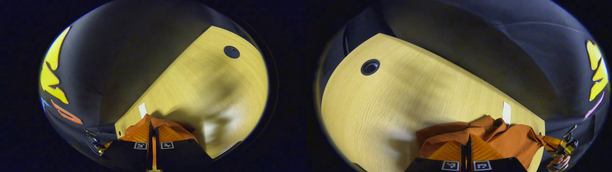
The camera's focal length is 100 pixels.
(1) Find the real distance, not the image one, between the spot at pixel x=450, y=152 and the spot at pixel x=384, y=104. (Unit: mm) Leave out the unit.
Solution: 183
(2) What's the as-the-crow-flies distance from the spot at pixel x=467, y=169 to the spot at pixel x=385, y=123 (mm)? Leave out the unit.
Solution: 191
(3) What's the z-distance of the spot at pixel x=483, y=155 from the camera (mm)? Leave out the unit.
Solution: 74
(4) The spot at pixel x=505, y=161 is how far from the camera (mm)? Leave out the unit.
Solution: 52
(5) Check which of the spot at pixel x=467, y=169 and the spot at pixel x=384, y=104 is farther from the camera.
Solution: spot at pixel x=384, y=104
